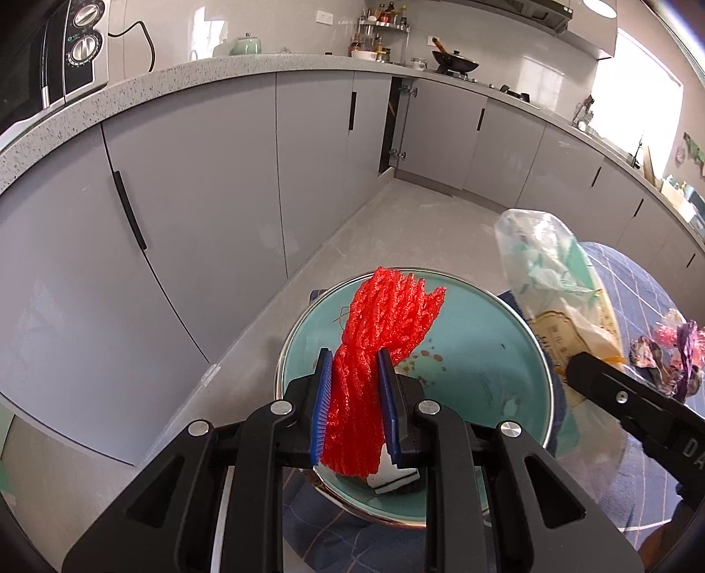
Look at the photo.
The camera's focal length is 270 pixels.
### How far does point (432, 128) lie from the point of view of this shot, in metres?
1.388

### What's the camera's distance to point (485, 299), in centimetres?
23.7

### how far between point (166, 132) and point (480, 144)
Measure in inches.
62.8

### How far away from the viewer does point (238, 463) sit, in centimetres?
5.3

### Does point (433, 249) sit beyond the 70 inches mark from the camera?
no

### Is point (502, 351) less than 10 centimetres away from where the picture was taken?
no

